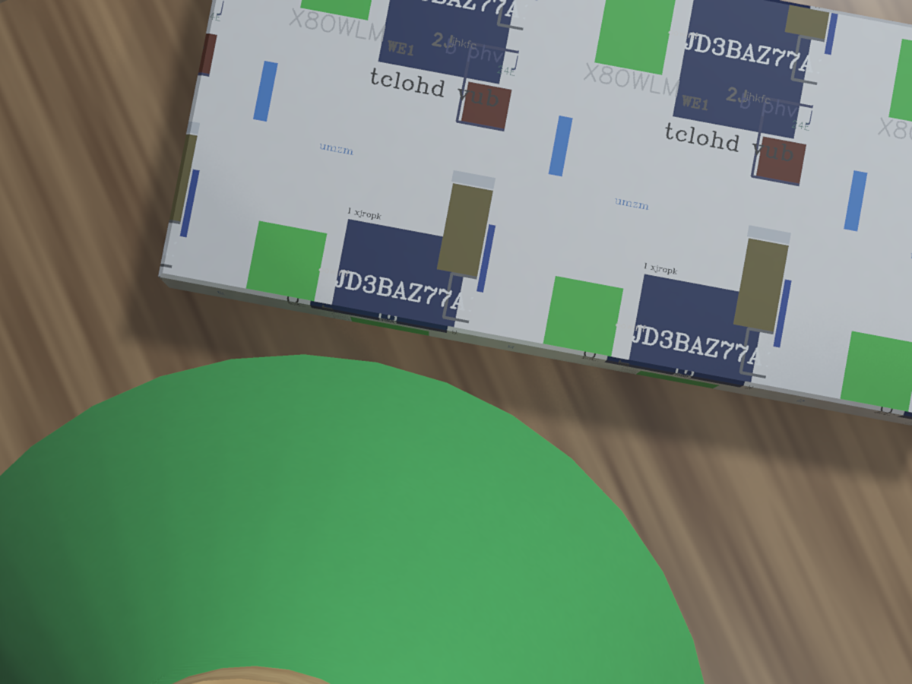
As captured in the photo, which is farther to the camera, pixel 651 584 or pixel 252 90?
pixel 252 90

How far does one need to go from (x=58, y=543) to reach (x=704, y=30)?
268 millimetres

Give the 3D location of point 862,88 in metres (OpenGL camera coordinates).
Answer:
(0.080, 0.050, -0.466)

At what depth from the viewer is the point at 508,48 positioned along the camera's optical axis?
46.5cm

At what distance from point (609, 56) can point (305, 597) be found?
278mm

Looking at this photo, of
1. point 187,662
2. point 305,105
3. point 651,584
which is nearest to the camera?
point 187,662

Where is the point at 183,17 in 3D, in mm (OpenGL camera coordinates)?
(-56, 67, -488)

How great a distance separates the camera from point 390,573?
0.211 meters

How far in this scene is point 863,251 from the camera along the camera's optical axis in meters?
0.463

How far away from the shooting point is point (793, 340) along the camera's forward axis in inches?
18.18

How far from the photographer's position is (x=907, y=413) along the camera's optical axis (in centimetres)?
46.1

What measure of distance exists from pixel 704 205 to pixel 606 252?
0.021m

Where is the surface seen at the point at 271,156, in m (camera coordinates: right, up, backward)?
(-0.036, 0.036, -0.463)

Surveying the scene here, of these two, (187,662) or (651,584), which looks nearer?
(187,662)

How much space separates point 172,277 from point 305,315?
0.034 metres

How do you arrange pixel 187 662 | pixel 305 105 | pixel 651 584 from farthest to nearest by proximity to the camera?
pixel 305 105 > pixel 651 584 > pixel 187 662

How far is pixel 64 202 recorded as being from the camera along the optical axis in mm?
484

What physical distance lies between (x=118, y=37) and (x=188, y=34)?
0.014 metres

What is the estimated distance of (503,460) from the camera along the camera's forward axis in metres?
0.240

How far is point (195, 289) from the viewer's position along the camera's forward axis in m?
0.474

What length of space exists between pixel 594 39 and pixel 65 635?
276 millimetres

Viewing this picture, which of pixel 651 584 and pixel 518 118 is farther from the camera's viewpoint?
pixel 518 118

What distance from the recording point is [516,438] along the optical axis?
0.805 feet
